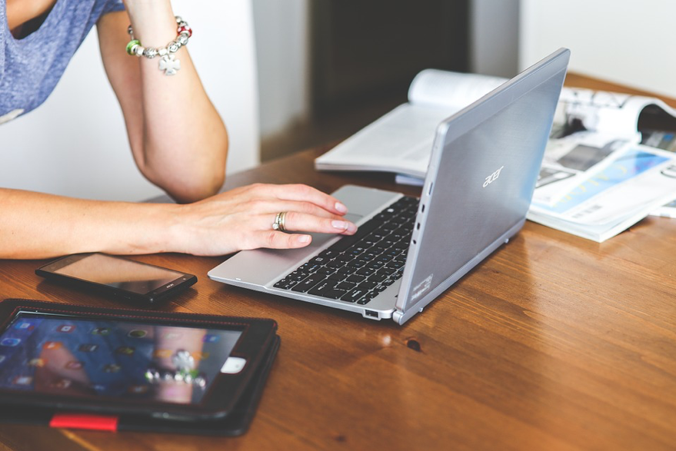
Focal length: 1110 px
For my depth test, please say which of the beaded bracelet at [164, 51] and the black smartphone at [118, 277] is the farther object. Answer in JSON.
=> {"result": "beaded bracelet"}
Could you tell me the width of the beaded bracelet at [164, 51]? [millimeters] Answer in JSON.
=> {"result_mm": 62}
I'm curious how long the black smartphone at [118, 277] is. [millimeters] Answer in JSON.
=> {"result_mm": 136}
